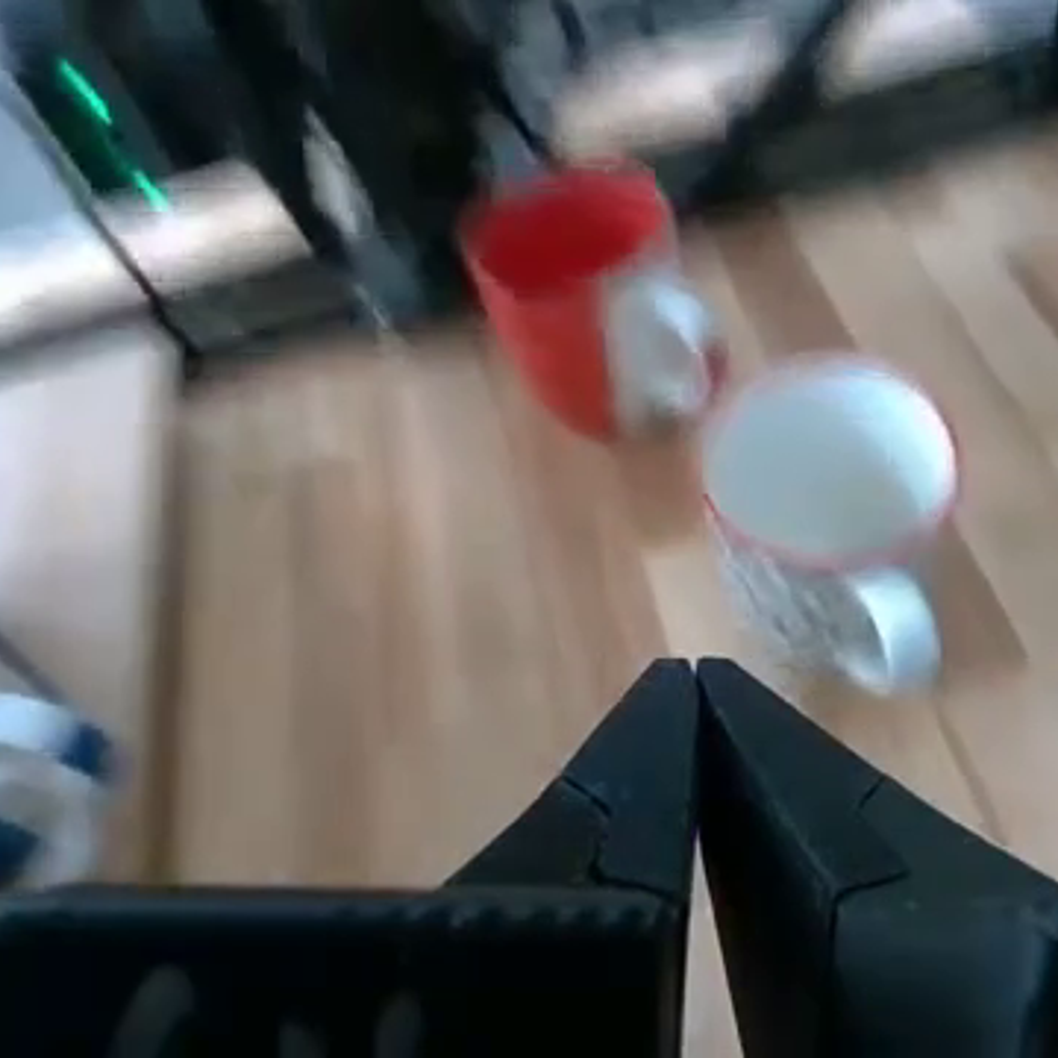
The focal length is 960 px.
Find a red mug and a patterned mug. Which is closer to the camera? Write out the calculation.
Red mug: at (603, 327), depth: about 38.8 cm
Patterned mug: at (827, 445), depth: about 33.0 cm
Depths: 33.0 < 38.8
Closer: patterned mug
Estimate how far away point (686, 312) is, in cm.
38.3
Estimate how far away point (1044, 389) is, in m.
0.438
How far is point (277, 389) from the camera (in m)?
0.531
